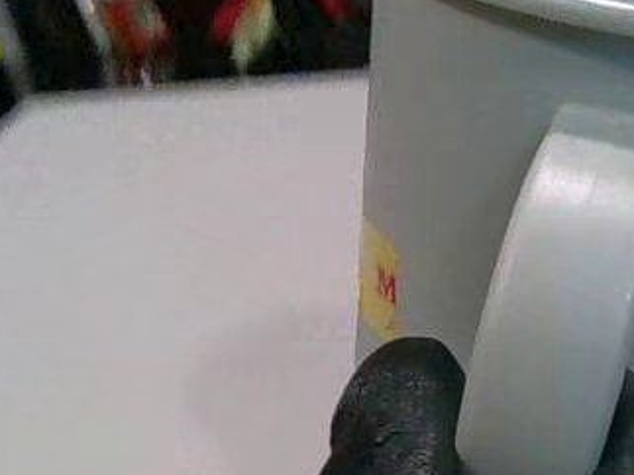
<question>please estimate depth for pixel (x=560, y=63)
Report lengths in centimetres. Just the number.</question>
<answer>8.4</answer>
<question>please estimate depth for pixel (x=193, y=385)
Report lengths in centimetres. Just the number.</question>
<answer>29.0</answer>
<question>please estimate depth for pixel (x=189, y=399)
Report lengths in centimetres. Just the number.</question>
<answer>28.4</answer>
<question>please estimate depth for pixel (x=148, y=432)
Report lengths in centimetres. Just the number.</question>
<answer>27.2</answer>
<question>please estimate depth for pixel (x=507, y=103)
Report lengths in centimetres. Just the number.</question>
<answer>9.2</answer>
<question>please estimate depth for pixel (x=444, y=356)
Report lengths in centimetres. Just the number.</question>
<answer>8.1</answer>
